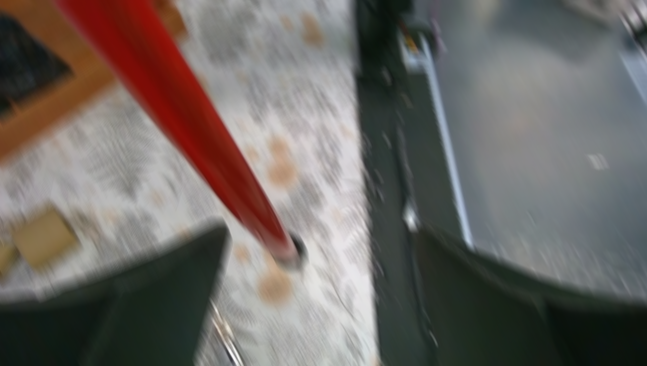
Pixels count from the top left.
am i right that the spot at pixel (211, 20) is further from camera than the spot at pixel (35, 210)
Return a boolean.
true

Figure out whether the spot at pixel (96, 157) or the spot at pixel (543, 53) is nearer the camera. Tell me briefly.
The spot at pixel (96, 157) is the nearer one.

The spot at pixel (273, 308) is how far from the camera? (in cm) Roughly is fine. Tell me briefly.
About 37 cm from the camera.

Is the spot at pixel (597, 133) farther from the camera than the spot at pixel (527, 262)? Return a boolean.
true

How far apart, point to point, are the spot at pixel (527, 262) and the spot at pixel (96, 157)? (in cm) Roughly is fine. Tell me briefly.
Approximately 57 cm.

